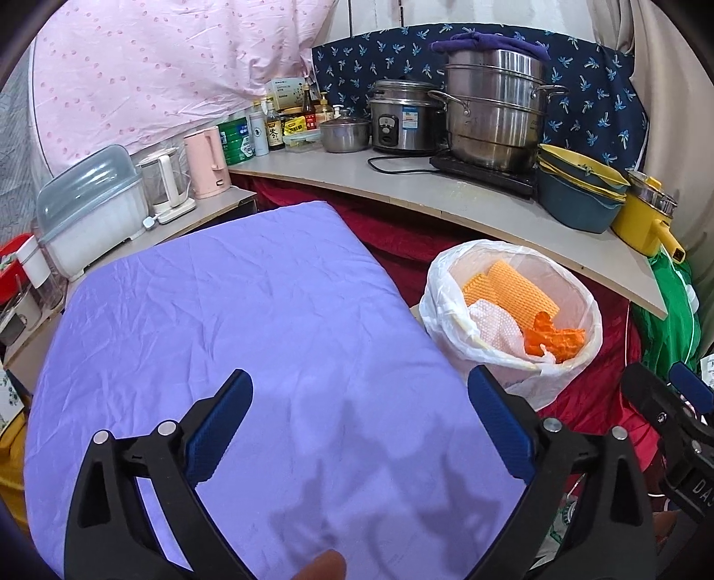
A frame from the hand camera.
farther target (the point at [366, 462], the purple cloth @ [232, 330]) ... purple cloth @ [232, 330]
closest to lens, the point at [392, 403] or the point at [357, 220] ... point at [392, 403]
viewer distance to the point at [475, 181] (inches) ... 24
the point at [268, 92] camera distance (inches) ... 39
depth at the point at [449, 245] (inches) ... 23
